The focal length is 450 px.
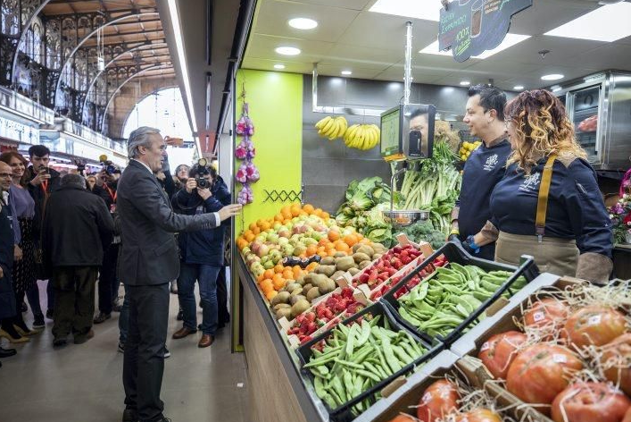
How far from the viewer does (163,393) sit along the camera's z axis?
12.6ft

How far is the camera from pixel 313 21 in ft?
12.3

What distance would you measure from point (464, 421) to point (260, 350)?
2170 millimetres

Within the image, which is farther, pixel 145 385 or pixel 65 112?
pixel 65 112

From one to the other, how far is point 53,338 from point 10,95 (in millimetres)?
7398

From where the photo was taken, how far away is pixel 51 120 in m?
13.9

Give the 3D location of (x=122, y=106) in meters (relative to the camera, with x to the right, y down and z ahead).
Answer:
(-12.79, -6.91, 30.34)

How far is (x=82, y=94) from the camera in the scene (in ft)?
66.1

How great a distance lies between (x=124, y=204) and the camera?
307 centimetres

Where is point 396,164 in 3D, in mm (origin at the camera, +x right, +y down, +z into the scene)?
(1016, -573, 5563)

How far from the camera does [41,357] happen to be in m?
4.61

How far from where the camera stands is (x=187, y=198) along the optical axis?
4.72 meters

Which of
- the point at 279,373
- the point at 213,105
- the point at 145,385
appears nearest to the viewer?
the point at 279,373

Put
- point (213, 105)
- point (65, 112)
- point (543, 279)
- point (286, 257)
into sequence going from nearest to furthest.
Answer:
1. point (543, 279)
2. point (286, 257)
3. point (213, 105)
4. point (65, 112)

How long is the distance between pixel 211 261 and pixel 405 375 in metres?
3.94

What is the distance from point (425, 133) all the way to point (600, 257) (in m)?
1.78

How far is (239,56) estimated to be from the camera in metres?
4.93

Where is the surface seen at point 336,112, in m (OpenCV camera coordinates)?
(0.25, -1.17, 5.31)

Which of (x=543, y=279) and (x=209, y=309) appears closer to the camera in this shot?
(x=543, y=279)

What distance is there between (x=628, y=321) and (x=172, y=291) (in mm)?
6981

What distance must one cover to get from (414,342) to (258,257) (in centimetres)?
279

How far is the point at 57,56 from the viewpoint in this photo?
16.0m

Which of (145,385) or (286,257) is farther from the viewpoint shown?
(286,257)
